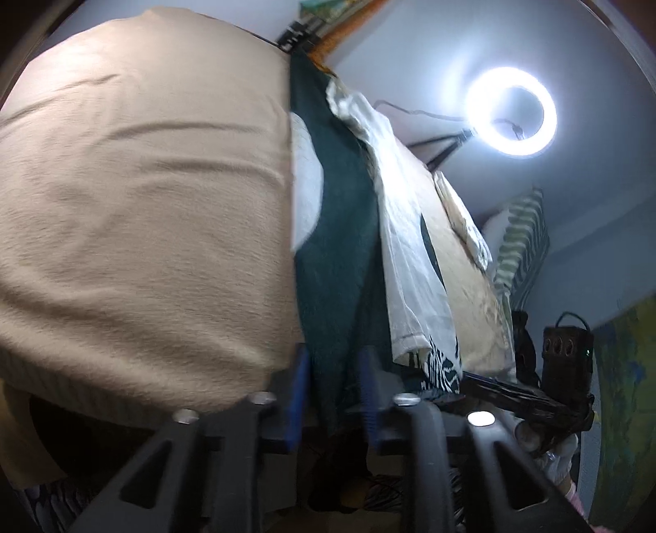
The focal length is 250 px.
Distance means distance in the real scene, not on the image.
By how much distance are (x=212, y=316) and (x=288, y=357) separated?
1.74 inches

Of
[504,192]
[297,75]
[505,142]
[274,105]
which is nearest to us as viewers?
[274,105]

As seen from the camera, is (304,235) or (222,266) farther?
(304,235)

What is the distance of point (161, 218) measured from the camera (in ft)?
0.321

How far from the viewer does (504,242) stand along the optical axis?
2.686 ft

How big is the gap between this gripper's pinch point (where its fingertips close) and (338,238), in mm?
80

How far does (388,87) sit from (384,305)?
0.594 m

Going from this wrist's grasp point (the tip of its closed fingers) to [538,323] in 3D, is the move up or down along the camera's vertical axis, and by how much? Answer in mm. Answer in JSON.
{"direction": "down", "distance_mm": 221}

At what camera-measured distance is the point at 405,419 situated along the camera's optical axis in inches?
2.77

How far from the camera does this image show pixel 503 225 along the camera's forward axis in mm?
819

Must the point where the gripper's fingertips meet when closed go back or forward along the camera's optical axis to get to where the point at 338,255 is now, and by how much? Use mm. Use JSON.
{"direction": "forward", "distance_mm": 38}

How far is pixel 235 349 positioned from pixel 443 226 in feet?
1.506

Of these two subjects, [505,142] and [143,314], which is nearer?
[143,314]

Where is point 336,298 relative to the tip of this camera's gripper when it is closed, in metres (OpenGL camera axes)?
(0.004, 0.025, -0.022)

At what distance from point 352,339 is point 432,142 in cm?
69.6

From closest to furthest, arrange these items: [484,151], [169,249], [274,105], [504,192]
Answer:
[169,249] < [274,105] < [484,151] < [504,192]

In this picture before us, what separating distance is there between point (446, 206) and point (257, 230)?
542 millimetres

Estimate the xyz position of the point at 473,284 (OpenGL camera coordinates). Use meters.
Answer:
(0.297, -0.005, -0.456)

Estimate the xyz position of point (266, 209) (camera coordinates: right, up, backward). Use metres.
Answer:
(-0.040, 0.046, -0.149)

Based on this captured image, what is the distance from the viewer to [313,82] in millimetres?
310

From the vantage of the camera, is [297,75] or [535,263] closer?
[297,75]

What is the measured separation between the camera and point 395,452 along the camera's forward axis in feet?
0.207

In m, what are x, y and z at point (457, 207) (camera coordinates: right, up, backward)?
(0.302, 0.177, -0.518)

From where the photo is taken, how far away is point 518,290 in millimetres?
982

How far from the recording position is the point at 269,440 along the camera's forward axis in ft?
0.211

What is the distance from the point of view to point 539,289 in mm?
1105

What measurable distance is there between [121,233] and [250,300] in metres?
0.073
